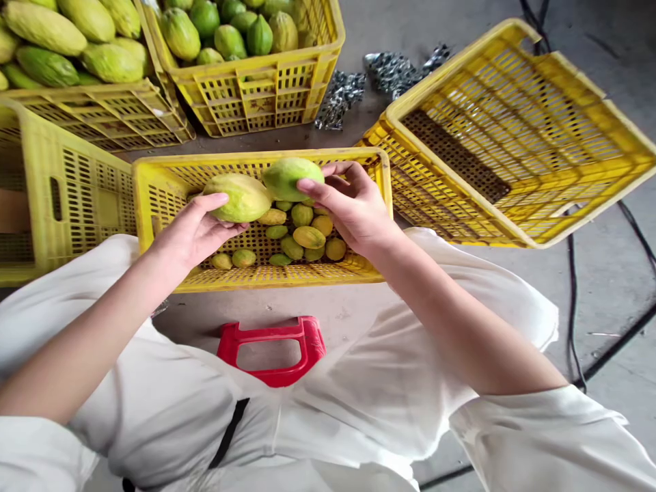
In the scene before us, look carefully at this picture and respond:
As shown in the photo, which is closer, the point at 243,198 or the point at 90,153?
the point at 243,198

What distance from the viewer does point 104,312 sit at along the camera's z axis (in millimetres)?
156

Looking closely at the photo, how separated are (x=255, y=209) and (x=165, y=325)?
2.385 ft

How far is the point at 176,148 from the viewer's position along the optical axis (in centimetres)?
56.2

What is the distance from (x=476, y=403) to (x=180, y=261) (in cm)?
32.1

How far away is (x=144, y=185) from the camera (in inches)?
13.64

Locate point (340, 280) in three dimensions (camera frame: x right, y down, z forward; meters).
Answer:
(0.020, 0.088, 0.435)

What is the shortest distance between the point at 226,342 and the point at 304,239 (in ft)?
1.449

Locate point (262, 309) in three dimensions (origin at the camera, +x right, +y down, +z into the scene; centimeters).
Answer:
(-21.1, 27.1, 65.5)

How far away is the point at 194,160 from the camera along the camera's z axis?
1.161 ft

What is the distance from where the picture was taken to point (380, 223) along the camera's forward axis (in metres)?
0.206

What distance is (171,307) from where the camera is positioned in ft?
1.960

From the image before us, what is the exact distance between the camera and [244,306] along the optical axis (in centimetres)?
64.2

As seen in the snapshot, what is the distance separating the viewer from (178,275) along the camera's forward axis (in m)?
0.192

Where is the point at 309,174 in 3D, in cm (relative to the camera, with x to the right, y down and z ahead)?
(-1.7, -8.4, 19.2)

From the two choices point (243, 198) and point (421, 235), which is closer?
point (243, 198)

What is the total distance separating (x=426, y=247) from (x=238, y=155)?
410 millimetres

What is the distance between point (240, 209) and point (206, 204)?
3.4 cm

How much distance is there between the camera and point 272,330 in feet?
1.939

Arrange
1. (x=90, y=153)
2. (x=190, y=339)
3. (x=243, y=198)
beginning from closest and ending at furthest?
1. (x=243, y=198)
2. (x=90, y=153)
3. (x=190, y=339)

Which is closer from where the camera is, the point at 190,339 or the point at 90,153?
the point at 90,153

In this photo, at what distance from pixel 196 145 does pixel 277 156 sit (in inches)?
15.74

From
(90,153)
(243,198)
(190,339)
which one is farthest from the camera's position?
(190,339)
